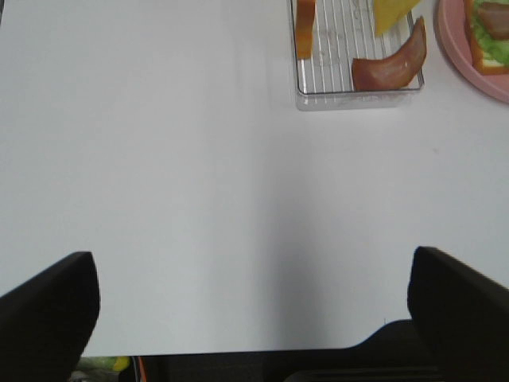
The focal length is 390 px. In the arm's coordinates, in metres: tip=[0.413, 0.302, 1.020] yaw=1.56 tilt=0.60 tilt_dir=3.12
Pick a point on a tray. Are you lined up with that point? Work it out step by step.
Tray: at (343, 28)
Spot straight below the gripper: (242, 270)
Gap right in the image ≈ 0.117 m
Gap up in the image ≈ 0.288 m
Image right, in the arm's axes = (cos(yaw), sin(yaw)) = (cos(1.56), sin(1.56)) = (0.011, 1.000)
Image up, in the arm's axes = (-sin(yaw), cos(yaw)) = (-1.000, 0.011)
Move = gap right * image right + gap up * image up = 0.117 * (0.011, 1.000) + 0.288 * (-1.000, 0.011) = (-0.287, 0.120) m
Goal = tip + move = (0.413, 0.302) + (-0.287, 0.120) = (0.126, 0.422) m
Distance to move = sqrt((-0.287)^2 + 0.120^2) = 0.311 m
Lined up (within 0.02 m)? 0.311 >= 0.02, so no
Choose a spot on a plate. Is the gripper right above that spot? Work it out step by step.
Plate: at (458, 55)
Spot straight below the gripper: (242, 270)
Gap right in the image ≈ 0.238 m
Gap up in the image ≈ 0.241 m
Image right, in the arm's axes = (cos(yaw), sin(yaw)) = (cos(1.56), sin(1.56)) = (0.011, 1.000)
Image up, in the arm's axes = (-sin(yaw), cos(yaw)) = (-1.000, 0.011)
Move = gap right * image right + gap up * image up = 0.238 * (0.011, 1.000) + 0.241 * (-1.000, 0.011) = (-0.238, 0.241) m
Goal = tip + move = (0.413, 0.302) + (-0.238, 0.241) = (0.175, 0.543) m
Distance to move = sqrt((-0.238)^2 + 0.241^2) = 0.339 m
Lined up (within 0.02 m)? 0.339 >= 0.02, so no
